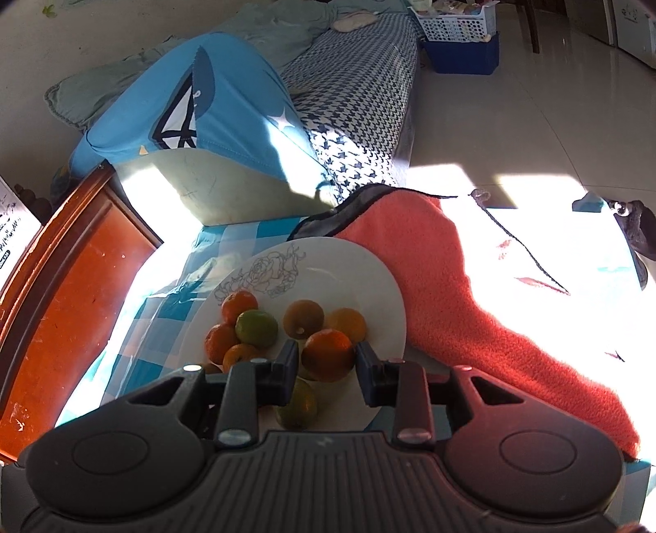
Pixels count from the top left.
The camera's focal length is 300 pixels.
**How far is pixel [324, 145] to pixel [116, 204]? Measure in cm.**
33.4

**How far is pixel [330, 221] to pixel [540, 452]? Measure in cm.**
26.0

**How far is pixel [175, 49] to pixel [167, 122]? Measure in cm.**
8.4

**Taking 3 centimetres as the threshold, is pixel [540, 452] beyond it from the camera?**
yes

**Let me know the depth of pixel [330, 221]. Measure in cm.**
28.5

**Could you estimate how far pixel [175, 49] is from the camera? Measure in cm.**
22.0

